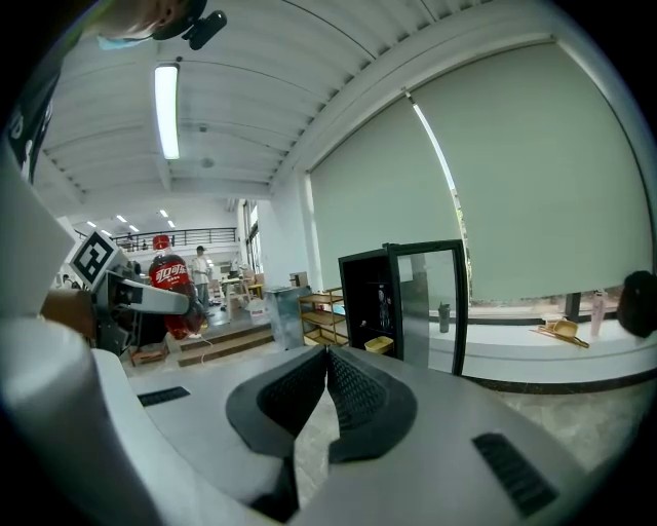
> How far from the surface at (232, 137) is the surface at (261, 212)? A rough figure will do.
roughly 90 inches
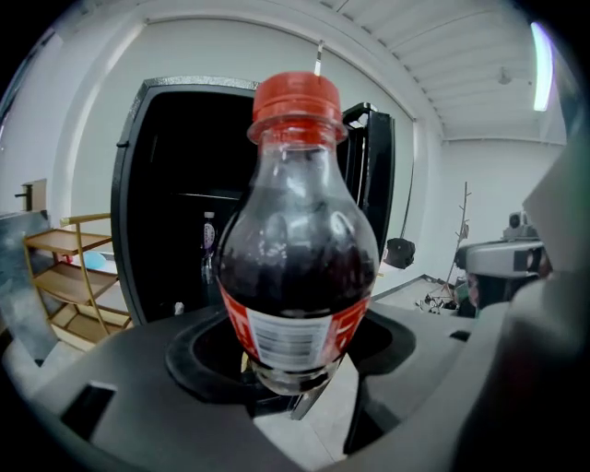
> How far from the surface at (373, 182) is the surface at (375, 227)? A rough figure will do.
roughly 3 inches
